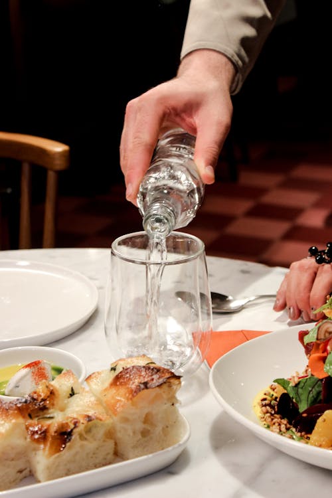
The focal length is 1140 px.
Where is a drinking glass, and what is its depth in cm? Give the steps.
Position in the image: (158, 301)
Opposite edges: (145, 232), (175, 372)
Size in the image = √((175 - 145)² + (372 - 232)²) = 143 px
Real size ≈ 12.0 cm
Depth = focal length × real size / size in the image = 1140 × 12.0 / 143 = 95.7 cm
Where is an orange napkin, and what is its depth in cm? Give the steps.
Position in the image: (229, 342)
Opposite edges: (206, 355), (269, 331)
Size in the image = √((269 - 206)² + (355 - 331)²) = 67 px
Real size ≈ 6.1 cm
Depth = focal length × real size / size in the image = 1140 × 6.1 / 67 = 103.8 cm
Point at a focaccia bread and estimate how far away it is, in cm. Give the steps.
Position in the image: (67, 429)
Opposite edges: (55, 378), (75, 473)
Size in the image = √((75 - 55)² + (473 - 378)²) = 97 px
Real size ≈ 6.9 cm
Depth = focal length × real size / size in the image = 1140 × 6.9 / 97 = 81.1 cm
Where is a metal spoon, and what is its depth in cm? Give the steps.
Position in the image: (223, 300)
Opposite edges: (176, 296), (273, 297)
Size in the image = √((273 - 176)² + (297 - 296)²) = 97 px
Real size ≈ 9.5 cm
Depth = focal length × real size / size in the image = 1140 × 9.5 / 97 = 111.6 cm
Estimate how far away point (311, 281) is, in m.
1.086
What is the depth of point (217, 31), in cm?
128.9
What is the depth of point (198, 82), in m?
1.199
